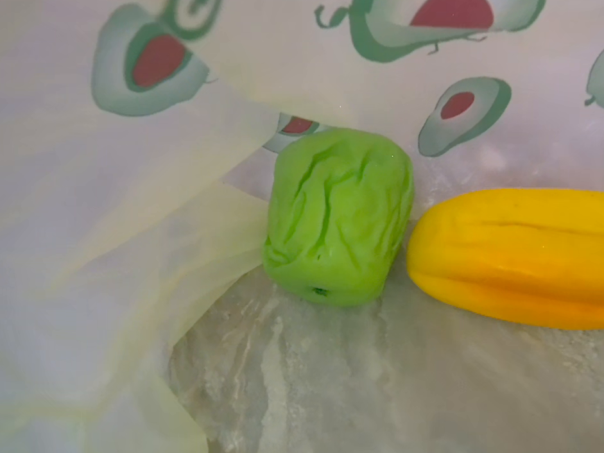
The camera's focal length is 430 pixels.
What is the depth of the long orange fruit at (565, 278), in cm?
17.6
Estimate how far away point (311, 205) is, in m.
0.19
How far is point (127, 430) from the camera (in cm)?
21.0
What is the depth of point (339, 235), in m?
0.18
